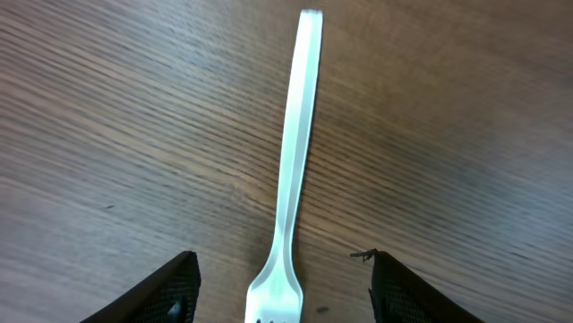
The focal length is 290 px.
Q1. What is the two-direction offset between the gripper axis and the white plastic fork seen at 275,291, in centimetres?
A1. Left: 0.5 cm; down: 4.2 cm.

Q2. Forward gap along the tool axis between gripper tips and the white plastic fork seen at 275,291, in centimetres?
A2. 2.5 cm.

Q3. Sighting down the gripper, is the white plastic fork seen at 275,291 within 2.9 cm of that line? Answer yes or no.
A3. No.

